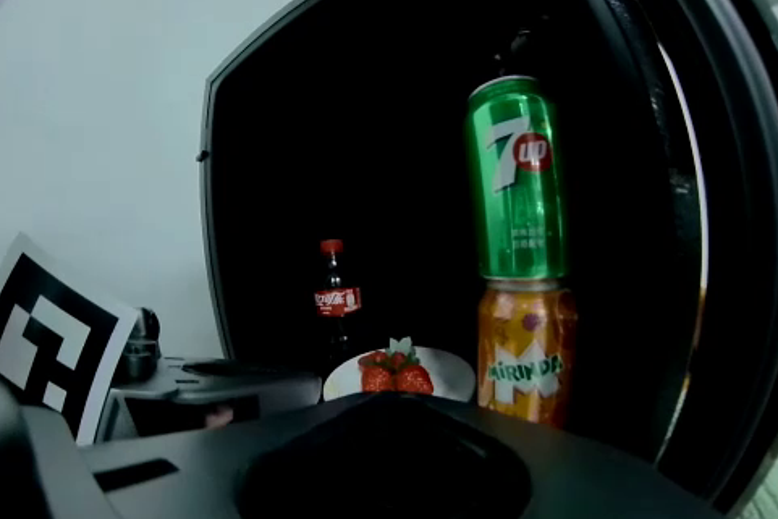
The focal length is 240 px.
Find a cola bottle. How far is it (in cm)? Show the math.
Pixel: (338, 299)
Edge pixels: (316, 307), (359, 305)
Size in pixels = sqrt((359 - 316)^2 + (307 - 305)^2) = 43 px
Physical size: about 5.2 cm
Depth = focal length * physical size / size in pixels = 240 * 5.2 / 43 = 29.0 cm
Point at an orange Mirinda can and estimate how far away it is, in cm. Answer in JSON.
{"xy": [529, 320], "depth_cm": 11.0}
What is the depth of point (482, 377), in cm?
13.5
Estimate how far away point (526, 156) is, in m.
0.100
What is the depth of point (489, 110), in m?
0.107
